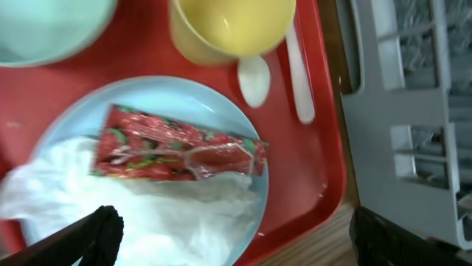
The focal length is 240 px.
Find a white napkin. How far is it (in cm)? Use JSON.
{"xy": [147, 214], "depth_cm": 18.4}
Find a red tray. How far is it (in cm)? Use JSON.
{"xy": [313, 177], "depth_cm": 27.7}
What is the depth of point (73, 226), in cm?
7.4
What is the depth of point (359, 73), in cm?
26.0
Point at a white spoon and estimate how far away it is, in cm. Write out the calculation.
Position in the image: (254, 77)
Endpoints: (238, 84), (270, 79)
Span in pixels = √((270 − 238)² + (84 − 79)²) = 32 px
True span ≈ 3.3 cm
Depth = focal length × true span / span in pixels = 240 × 3.3 / 32 = 24.8 cm
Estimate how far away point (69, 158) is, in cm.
16.9
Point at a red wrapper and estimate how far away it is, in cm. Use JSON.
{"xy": [181, 148], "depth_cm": 19.8}
